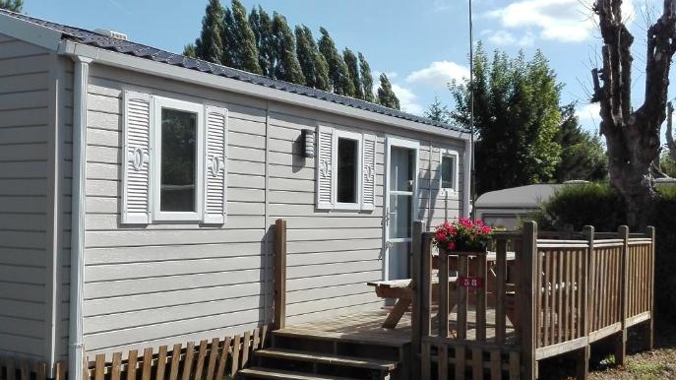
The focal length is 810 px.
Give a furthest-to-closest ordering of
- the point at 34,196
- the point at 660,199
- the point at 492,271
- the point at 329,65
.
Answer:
the point at 329,65, the point at 660,199, the point at 492,271, the point at 34,196

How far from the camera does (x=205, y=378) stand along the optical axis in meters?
7.32

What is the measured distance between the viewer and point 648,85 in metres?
11.2

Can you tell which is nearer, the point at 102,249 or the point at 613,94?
the point at 102,249

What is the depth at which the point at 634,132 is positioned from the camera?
1137 cm

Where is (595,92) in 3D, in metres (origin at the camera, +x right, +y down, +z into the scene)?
(3.59, -1.36, 11.50)

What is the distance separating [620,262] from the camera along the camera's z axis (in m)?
8.66

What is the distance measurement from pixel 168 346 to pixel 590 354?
4.92 metres

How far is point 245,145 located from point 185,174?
853 mm

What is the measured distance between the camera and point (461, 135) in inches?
440

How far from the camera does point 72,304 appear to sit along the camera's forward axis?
20.1 ft

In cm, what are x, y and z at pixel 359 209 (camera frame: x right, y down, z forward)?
(25, 22, 940)

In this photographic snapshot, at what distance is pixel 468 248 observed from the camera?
710 centimetres

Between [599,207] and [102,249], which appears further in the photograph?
[599,207]

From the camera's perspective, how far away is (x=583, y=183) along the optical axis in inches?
505

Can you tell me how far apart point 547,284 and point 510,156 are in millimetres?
13472

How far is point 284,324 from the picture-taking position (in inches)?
325

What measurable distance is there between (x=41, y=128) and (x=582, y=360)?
5.22 m

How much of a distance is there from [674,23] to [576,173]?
55.0 feet

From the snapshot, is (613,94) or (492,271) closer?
(492,271)

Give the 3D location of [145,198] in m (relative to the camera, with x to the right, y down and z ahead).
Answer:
(-1.61, 0.07, 6.74)

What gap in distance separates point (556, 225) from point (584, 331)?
15.5 feet

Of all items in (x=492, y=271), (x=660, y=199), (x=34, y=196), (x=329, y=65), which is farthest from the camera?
(x=329, y=65)
